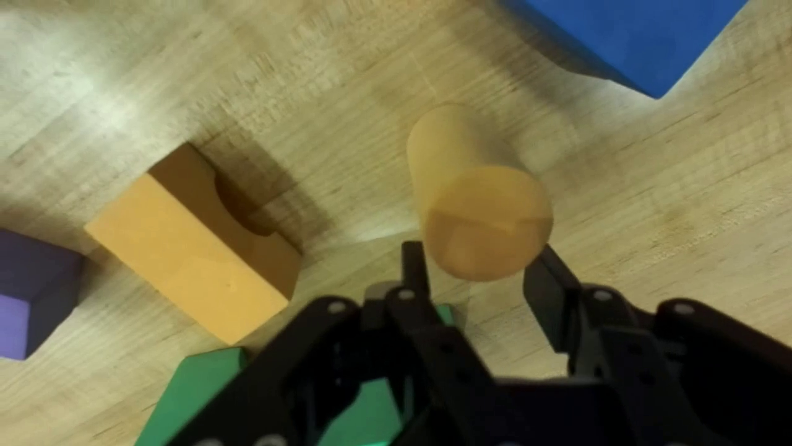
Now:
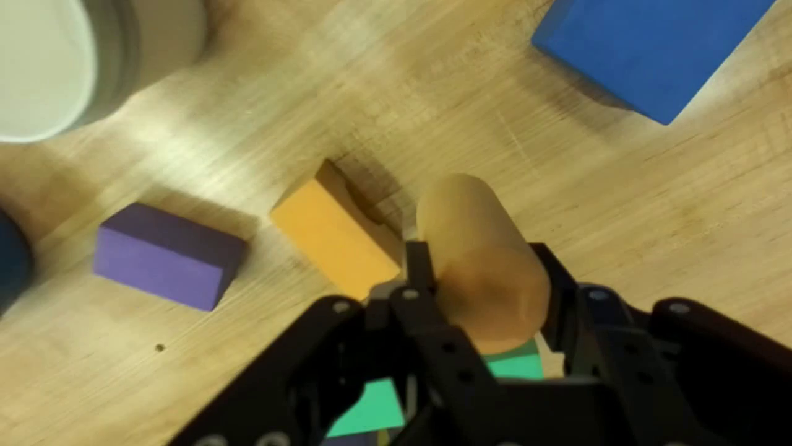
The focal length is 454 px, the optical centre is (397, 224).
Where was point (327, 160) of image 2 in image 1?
[188, 144]
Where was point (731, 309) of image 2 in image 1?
hidden
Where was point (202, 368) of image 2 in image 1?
[52, 418]
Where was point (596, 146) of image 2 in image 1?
[559, 129]
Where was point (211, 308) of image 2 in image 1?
[25, 354]
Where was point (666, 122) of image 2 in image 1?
[657, 95]
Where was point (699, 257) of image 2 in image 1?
[685, 274]
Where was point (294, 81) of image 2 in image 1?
[127, 26]
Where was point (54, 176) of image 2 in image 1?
out of view
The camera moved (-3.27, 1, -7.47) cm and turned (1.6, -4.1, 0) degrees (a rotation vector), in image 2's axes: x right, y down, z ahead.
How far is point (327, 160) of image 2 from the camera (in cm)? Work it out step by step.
Same point in image 1: (188, 144)
Lens distortion: small
With the camera's turn undone = (188, 144) rotated by (-1.6, 4.1, 0) degrees = (227, 159)
Shift in x = 227 - 327 = -100 px
Pixels from centre = 227 - 397 = -170 px
Depth = (focal length * move right - pixels from centre * move ahead) / shift = (454 * (-3.27) - (-170) * (-7.47)) / (-100) = (-1484.58 - 1269.9) / (-100) = -2754.48 / (-100) = 27.5 cm
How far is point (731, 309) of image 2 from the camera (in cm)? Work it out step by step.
Same point in image 1: hidden, so can't triangulate
Estimated depth ~ 30.7 cm
